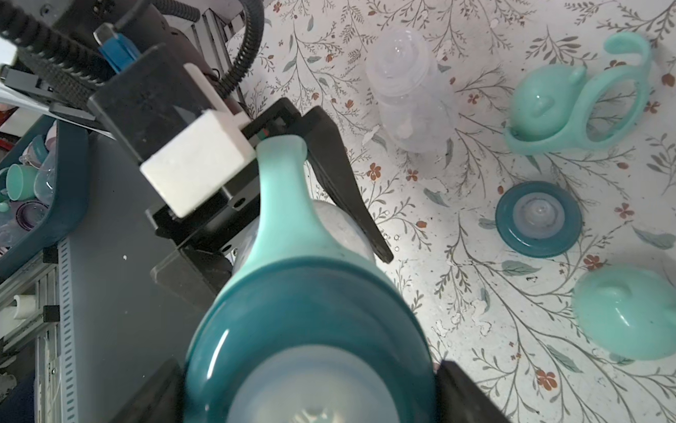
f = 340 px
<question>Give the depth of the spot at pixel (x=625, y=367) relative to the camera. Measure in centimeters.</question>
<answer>around 30.9 centimeters</answer>
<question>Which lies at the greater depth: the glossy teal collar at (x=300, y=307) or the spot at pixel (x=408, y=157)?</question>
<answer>the spot at pixel (x=408, y=157)</answer>
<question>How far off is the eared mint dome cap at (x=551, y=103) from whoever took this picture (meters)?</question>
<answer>around 0.318 meters</answer>
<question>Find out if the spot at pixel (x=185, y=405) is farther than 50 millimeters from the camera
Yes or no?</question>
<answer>yes</answer>
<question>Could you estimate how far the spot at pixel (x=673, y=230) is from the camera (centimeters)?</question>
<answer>around 31.1 centimeters</answer>
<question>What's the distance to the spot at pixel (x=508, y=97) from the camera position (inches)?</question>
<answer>around 15.0 inches</answer>
